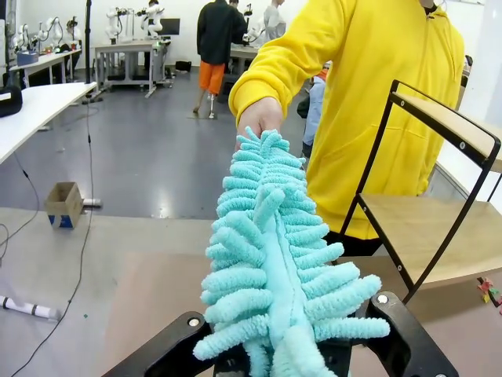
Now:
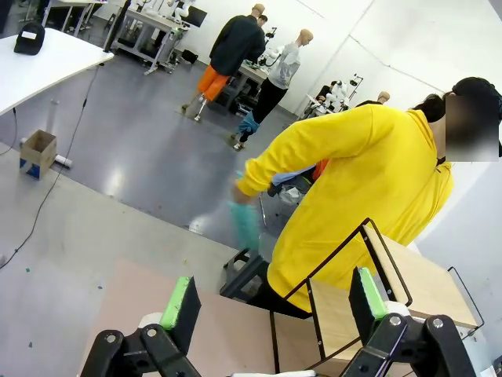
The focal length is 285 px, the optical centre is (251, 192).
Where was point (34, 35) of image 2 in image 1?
[8, 95]
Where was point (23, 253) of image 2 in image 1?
[76, 301]
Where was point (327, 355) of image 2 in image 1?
[415, 281]
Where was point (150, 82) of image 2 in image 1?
[154, 102]
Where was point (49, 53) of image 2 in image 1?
[32, 105]
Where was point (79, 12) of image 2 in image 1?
[59, 70]
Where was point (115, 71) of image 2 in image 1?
[117, 105]
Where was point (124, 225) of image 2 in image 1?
[171, 238]
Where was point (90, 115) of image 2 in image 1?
[106, 152]
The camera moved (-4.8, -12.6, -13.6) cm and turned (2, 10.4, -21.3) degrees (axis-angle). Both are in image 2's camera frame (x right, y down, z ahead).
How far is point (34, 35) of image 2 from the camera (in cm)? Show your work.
Match in image 1: (8, 95)
Lens distortion: too large to triangulate
Depth by eye: about 97.2 cm
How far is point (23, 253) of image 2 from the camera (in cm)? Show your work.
Match in image 1: (76, 301)
Lens distortion: too large to triangulate
Depth by eye: about 116.0 cm
